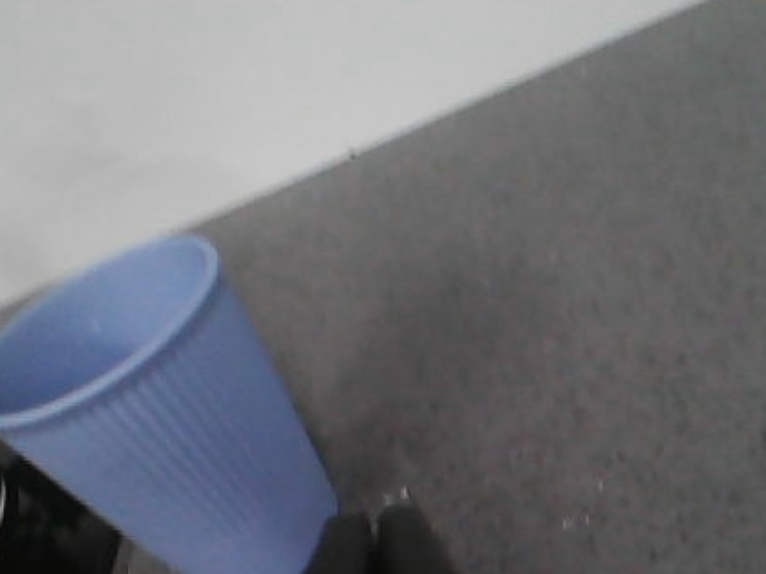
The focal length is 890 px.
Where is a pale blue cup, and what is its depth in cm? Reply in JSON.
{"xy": [134, 382], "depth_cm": 22.8}
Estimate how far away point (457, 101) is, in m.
0.566
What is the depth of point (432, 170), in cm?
51.0
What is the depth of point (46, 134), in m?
0.562
